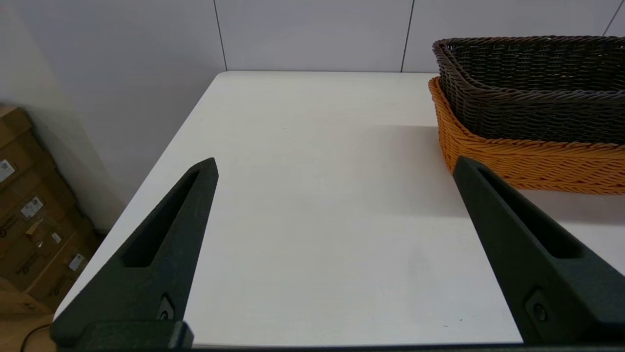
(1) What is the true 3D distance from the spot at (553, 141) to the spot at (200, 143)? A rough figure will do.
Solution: 48 cm
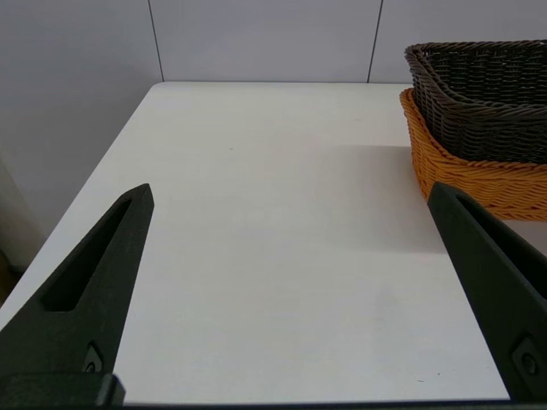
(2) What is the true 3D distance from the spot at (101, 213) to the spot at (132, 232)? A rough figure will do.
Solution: 35 cm
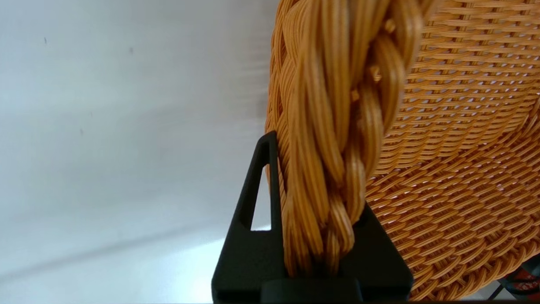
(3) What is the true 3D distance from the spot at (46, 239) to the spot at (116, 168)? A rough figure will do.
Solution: 7 cm
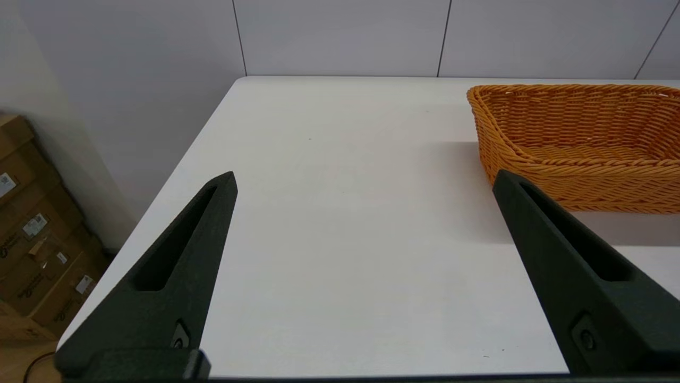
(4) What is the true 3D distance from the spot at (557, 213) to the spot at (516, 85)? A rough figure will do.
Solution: 46 cm
